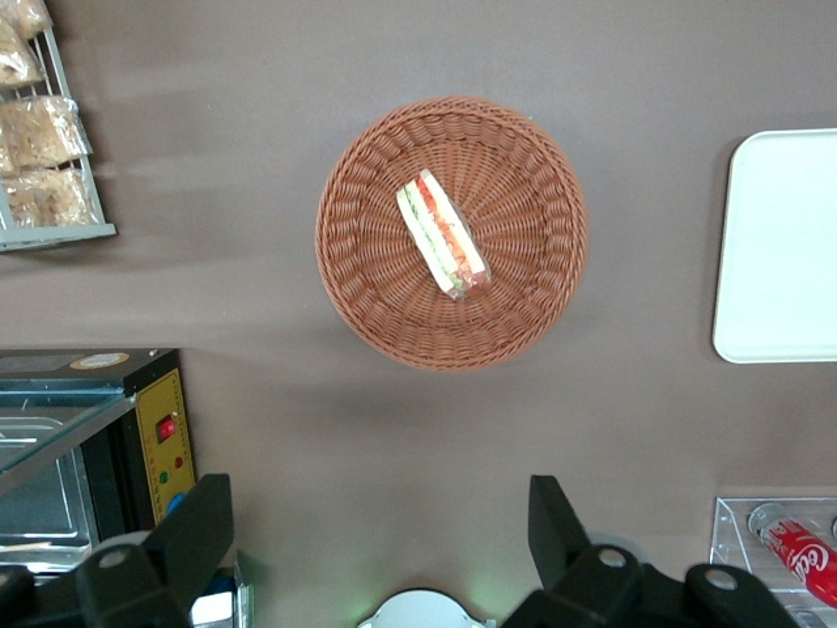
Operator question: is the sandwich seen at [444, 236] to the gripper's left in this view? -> No.
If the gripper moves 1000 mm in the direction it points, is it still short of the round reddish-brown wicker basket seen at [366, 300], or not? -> No.
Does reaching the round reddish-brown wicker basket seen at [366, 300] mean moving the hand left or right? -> left
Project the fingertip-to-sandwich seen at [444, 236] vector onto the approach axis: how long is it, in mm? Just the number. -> 357
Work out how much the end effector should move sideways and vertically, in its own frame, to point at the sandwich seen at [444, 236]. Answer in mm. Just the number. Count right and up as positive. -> (36, 78)
